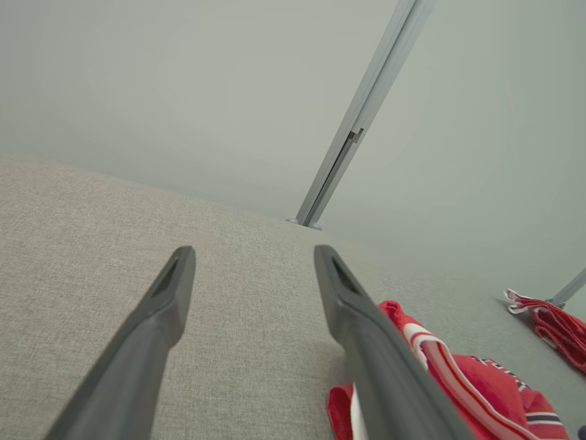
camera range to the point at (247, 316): 25.0 centimetres
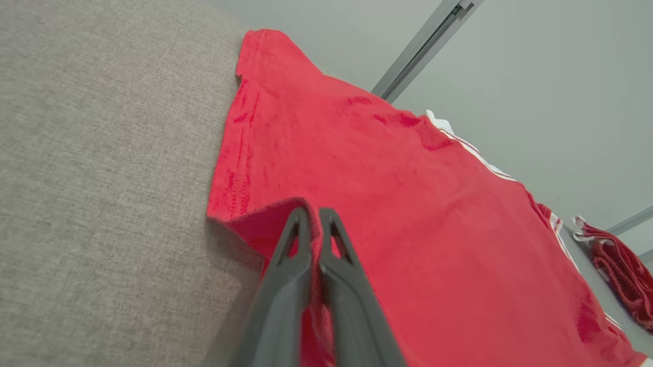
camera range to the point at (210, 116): 19.0 centimetres
